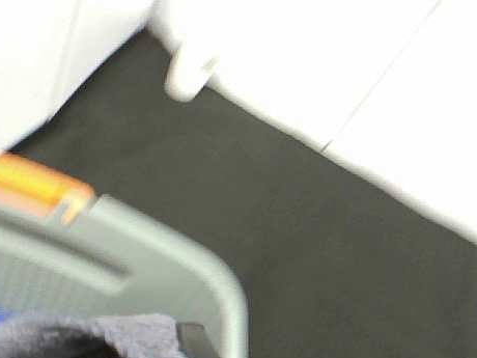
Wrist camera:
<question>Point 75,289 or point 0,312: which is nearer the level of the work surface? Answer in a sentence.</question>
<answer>It's point 0,312.</answer>
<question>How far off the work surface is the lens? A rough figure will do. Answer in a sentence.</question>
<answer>The camera is at 439 mm.</answer>
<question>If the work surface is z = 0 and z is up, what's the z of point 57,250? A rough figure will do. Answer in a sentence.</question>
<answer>It's 124 mm up.</answer>
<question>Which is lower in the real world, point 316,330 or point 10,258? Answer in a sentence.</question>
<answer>Point 316,330 is lower.</answer>
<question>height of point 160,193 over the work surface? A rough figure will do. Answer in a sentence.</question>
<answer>Its height is 0 mm.</answer>
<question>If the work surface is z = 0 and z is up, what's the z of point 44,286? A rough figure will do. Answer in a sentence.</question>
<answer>Its height is 92 mm.</answer>
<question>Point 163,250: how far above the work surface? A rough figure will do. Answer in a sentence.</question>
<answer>Its height is 184 mm.</answer>
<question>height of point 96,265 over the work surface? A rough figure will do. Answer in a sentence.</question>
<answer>It's 123 mm up.</answer>
